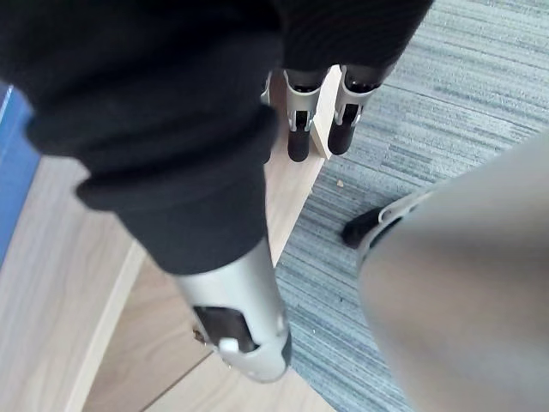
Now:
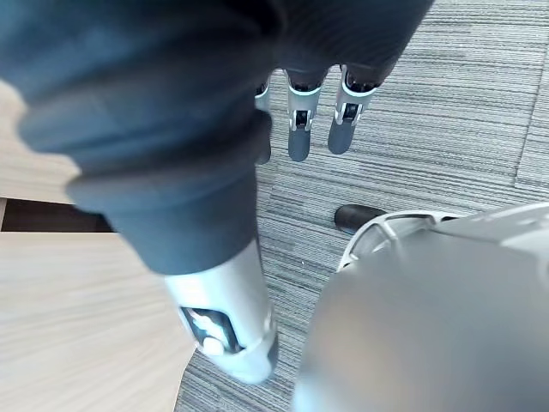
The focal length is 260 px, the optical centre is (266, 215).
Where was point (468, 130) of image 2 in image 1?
out of view
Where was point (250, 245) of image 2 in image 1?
on the gripper
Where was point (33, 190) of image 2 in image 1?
hidden
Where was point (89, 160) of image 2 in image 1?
on the gripper
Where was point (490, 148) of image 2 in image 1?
out of view
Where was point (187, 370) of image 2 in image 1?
hidden
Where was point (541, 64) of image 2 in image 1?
out of view
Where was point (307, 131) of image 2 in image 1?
on the gripper
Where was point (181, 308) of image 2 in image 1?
on the gripper
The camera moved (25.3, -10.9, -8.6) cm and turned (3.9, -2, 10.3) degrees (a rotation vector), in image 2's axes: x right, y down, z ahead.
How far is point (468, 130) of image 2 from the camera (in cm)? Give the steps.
In image 1: out of view, so can't triangulate
Depth by eye: about 50.1 cm
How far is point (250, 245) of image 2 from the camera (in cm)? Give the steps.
In image 1: it moves with the camera, so can't triangulate
Depth by eye: about 5.7 cm
